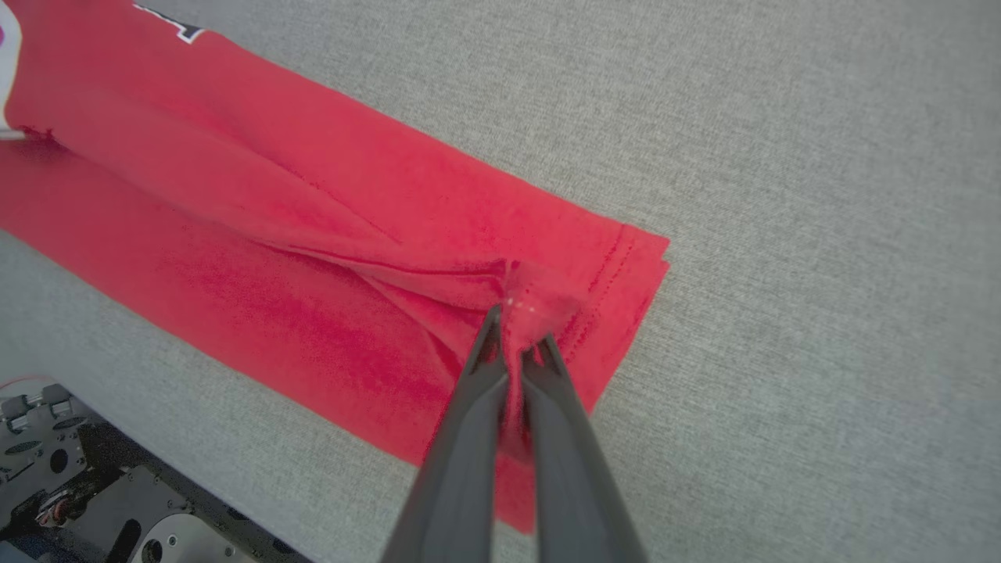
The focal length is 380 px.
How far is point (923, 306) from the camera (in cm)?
13.8
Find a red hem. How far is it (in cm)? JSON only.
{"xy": [626, 274], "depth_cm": 14.8}
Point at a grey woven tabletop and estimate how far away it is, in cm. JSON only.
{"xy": [782, 157], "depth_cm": 15.4}
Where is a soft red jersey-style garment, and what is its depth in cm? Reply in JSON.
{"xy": [313, 235], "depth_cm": 16.2}
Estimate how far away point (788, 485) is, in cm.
13.5
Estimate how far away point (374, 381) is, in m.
0.159
